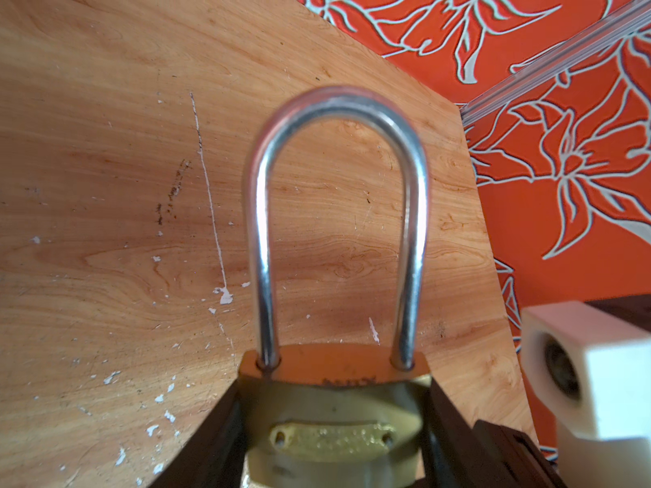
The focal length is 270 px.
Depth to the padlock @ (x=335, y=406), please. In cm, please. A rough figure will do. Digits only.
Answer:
8
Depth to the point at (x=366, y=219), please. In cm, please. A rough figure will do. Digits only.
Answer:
36
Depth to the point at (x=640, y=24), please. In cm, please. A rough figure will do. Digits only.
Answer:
45
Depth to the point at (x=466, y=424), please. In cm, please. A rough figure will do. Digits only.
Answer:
7
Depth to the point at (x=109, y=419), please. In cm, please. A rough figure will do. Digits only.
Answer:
18
